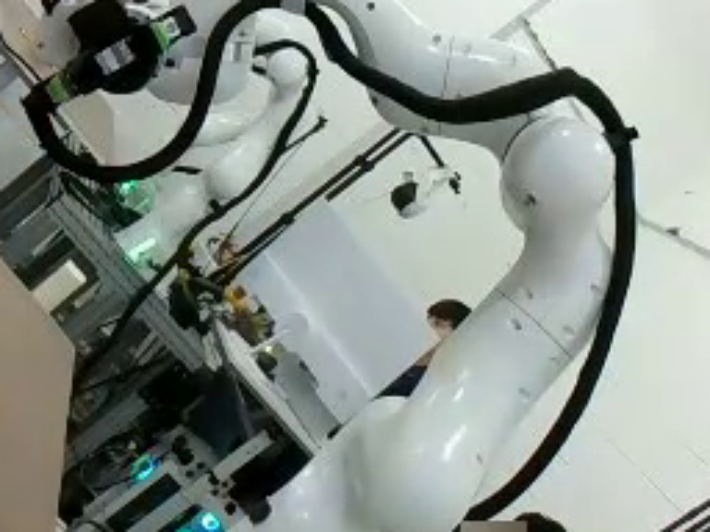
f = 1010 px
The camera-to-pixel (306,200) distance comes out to 294 centimeters.
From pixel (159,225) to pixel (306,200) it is 56 centimeters.
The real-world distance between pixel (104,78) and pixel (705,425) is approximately 296 centimeters.
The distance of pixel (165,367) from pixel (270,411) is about 32 centimeters.
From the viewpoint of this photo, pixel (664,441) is 341 centimeters away.
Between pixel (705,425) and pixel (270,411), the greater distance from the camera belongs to pixel (705,425).
